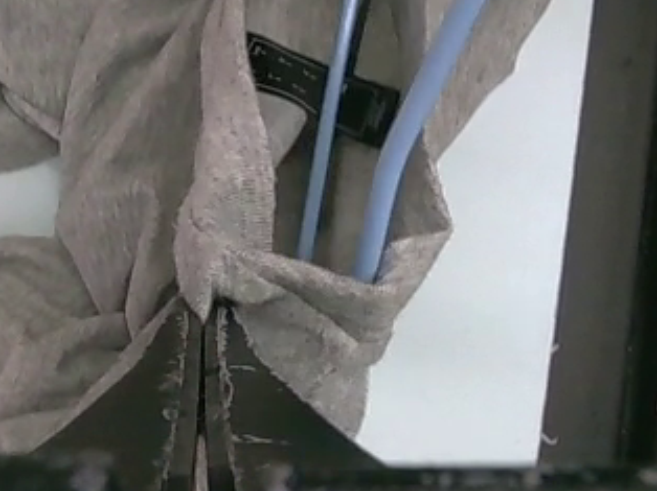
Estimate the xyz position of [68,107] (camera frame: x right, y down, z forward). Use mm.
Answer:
(-96, -51, 291)

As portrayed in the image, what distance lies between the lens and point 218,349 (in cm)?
11.5

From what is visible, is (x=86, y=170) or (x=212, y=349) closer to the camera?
(x=212, y=349)

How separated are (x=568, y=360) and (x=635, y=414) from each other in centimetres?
3.2

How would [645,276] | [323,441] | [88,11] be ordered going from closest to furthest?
[323,441]
[88,11]
[645,276]

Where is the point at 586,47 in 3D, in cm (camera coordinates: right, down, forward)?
(10.3, -8.1, 34.6)

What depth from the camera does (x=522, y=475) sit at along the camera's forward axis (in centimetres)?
3.6

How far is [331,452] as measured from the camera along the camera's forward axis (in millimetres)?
83

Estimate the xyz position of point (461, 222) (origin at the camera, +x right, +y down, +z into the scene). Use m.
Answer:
(0.051, -0.009, 0.333)

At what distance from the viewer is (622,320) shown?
337 millimetres

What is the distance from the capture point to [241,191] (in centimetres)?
16.0

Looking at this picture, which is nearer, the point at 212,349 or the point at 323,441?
the point at 323,441

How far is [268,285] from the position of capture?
150mm

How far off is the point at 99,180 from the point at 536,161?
173mm

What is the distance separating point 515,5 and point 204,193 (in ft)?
0.650

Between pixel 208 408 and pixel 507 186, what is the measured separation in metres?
0.257

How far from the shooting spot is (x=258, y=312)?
15.1cm

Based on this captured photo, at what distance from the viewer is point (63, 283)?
289mm

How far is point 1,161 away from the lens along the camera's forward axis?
0.313m

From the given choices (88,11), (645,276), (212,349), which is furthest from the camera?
(645,276)

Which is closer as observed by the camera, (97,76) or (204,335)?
(204,335)

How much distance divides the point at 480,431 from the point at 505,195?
9.2cm

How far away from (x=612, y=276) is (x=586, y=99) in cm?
7.2
